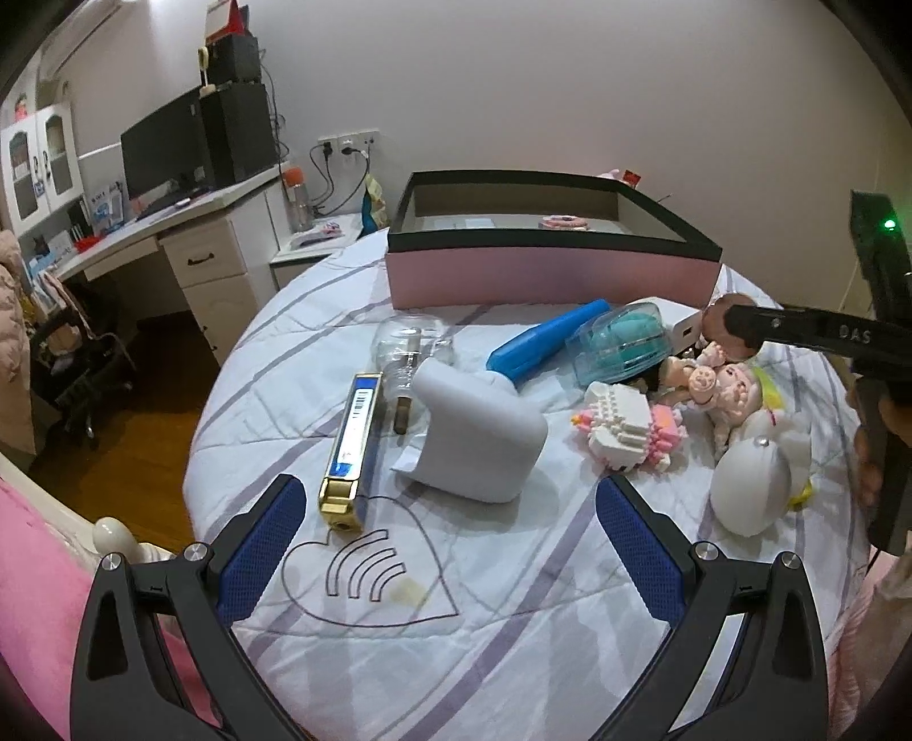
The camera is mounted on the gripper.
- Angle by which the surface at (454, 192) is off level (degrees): 73
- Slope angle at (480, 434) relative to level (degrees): 60
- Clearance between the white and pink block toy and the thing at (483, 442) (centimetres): 2.9
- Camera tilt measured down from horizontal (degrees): 42
